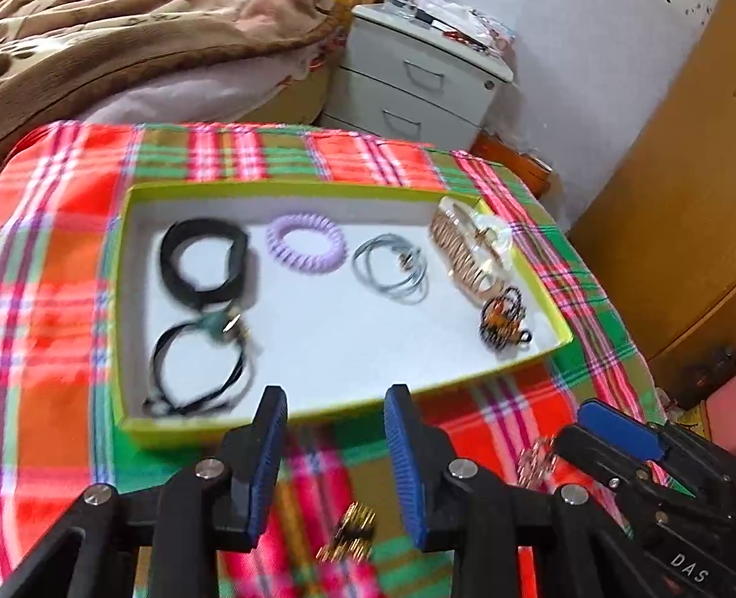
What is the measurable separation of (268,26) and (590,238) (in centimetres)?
126.3

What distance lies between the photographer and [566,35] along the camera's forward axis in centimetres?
92.7

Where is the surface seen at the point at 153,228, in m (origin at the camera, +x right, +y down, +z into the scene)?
(-0.136, -0.045, 0.210)

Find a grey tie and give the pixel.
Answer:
(392, 274)

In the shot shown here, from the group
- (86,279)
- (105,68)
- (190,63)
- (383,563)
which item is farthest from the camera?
(190,63)

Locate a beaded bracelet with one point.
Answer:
[503,319]

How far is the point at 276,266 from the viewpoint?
9.06 inches

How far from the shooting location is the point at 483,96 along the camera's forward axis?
78.2 centimetres

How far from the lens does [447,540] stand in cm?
6.5

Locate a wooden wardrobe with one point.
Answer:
(709, 171)

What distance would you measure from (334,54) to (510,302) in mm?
842

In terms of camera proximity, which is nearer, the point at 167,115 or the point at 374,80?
the point at 167,115

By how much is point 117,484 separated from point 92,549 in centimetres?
10.2

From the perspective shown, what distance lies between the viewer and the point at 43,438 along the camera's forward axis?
11.7 cm

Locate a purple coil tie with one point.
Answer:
(304, 242)

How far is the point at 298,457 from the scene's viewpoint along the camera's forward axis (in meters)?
0.17

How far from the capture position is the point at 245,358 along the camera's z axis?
18.4cm

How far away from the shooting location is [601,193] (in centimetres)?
124.7

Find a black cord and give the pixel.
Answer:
(198, 368)

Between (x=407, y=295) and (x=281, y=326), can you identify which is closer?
(x=281, y=326)

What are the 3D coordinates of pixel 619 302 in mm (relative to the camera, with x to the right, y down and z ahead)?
(761, 11, 963)

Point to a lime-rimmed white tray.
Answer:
(340, 417)

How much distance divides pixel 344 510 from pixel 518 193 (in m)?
0.41
